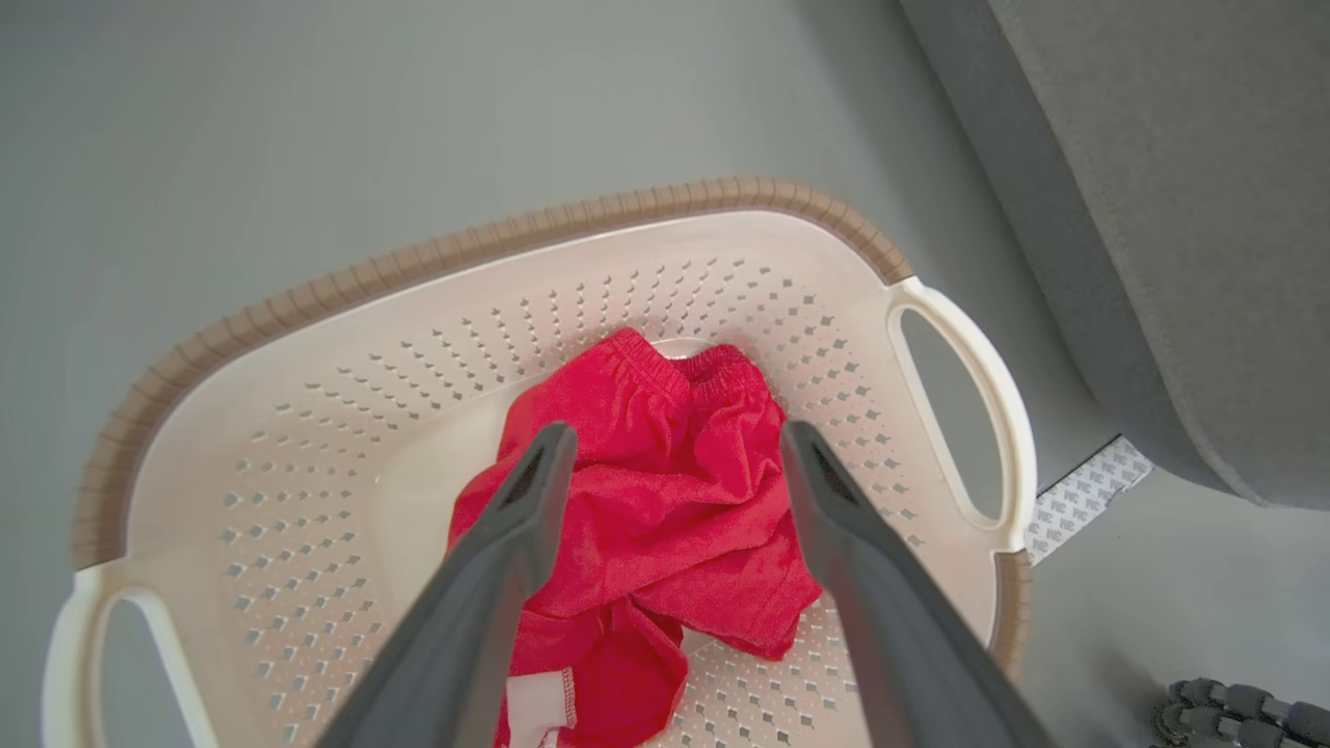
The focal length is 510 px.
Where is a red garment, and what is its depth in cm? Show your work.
Pixel: (676, 546)
Edges: (547, 380), (702, 632)
Span in the image = sqrt((702 - 547)^2 + (632 - 380)^2) = 296 px
Real span: about 14.6 cm
Depth = focal length * real span / span in the image = 510 * 14.6 / 296 = 25.2 cm
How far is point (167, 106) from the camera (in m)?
0.298
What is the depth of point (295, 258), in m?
0.304
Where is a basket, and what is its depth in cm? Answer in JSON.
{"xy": [297, 439], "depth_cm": 22.4}
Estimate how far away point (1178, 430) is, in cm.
29.7
